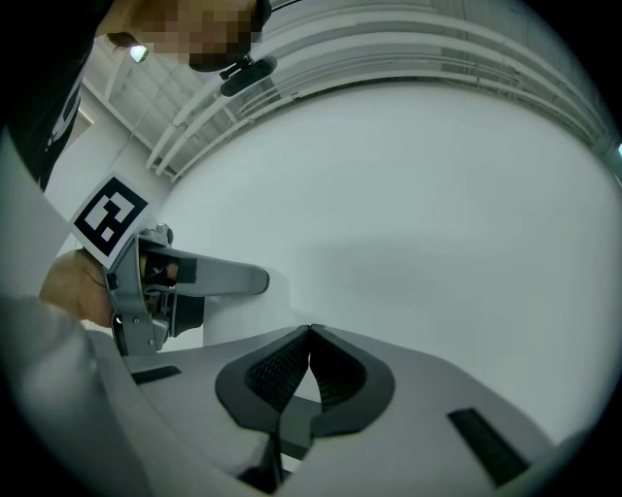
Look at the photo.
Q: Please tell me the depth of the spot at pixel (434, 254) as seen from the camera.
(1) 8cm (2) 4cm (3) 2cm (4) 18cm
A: 4
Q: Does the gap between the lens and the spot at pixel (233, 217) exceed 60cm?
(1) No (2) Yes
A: 1
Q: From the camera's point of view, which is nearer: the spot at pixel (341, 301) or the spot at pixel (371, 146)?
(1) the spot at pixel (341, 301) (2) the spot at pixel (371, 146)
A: 1
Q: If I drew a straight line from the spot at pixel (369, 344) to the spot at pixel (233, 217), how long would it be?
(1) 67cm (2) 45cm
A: 2
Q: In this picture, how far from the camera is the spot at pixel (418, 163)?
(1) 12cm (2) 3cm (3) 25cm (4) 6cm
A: 3
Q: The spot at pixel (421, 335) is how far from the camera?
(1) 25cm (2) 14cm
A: 2
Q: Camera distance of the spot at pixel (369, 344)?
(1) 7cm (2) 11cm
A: 1
